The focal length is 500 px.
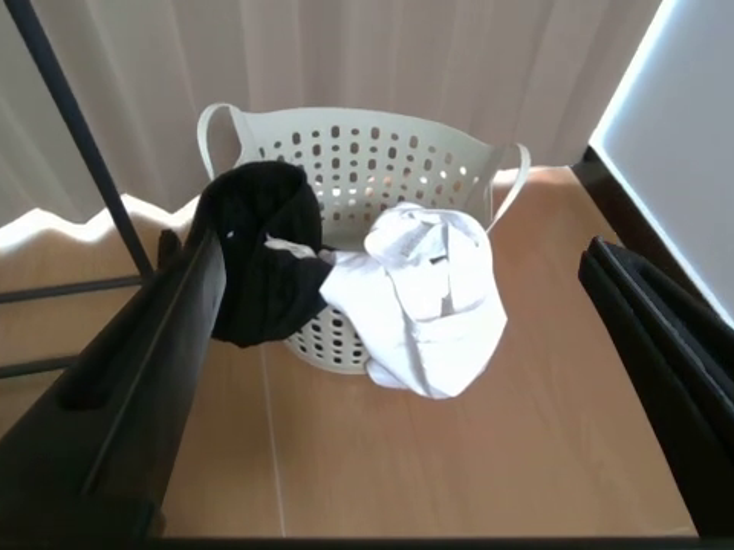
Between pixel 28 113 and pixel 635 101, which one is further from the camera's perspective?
pixel 635 101

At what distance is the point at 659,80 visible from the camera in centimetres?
99.8

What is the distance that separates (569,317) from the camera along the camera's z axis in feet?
3.342

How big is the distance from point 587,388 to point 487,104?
0.616m

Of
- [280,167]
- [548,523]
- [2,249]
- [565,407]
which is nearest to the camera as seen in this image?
[280,167]

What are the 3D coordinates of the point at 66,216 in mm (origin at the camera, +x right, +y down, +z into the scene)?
(-628, -124, 1044)

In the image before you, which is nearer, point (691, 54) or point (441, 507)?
point (441, 507)

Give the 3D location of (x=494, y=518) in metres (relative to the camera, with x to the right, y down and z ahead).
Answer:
(0.199, 0.378, 0.770)

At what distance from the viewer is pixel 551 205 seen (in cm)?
123.3

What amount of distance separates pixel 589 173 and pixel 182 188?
3.184ft

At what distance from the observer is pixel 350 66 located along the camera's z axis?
3.006 ft

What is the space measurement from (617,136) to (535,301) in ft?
1.473

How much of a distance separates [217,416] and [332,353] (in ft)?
0.750

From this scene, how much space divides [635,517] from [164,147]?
3.435ft

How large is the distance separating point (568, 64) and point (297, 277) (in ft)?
2.573

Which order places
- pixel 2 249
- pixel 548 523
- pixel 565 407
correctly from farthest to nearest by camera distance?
pixel 2 249
pixel 565 407
pixel 548 523

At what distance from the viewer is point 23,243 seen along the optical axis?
3.459ft

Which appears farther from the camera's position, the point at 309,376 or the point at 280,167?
the point at 309,376

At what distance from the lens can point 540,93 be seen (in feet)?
3.495

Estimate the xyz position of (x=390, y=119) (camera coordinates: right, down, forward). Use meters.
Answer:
(0.042, -0.266, 0.855)

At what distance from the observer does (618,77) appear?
1.063 metres

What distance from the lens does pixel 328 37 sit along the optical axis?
0.871 metres

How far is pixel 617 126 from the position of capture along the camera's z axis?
113.8 cm
